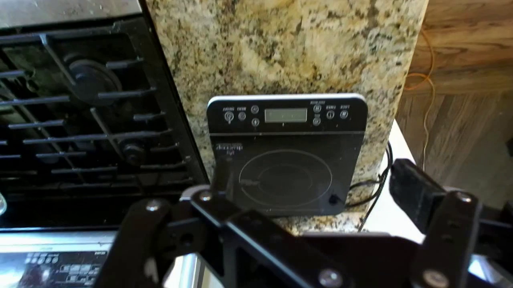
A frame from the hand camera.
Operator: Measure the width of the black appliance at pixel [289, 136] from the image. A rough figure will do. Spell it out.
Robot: Twenty-eight centimetres
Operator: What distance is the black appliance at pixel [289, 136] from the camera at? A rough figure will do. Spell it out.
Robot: Fifty-five centimetres
